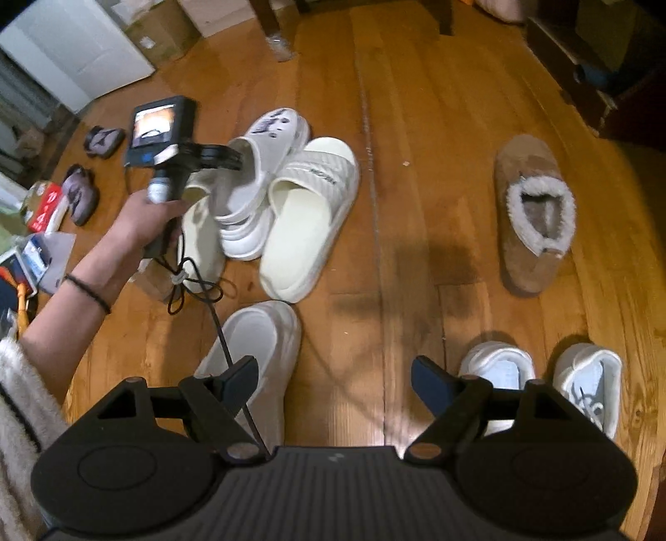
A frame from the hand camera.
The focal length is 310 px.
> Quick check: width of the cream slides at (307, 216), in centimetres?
Probably around 10.7 cm.
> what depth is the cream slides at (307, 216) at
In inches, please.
It's about 16.5 in away.
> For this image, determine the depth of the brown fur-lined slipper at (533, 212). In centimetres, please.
It's about 29.6 cm away.
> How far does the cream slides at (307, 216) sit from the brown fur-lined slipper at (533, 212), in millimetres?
That's roughly 291 mm.
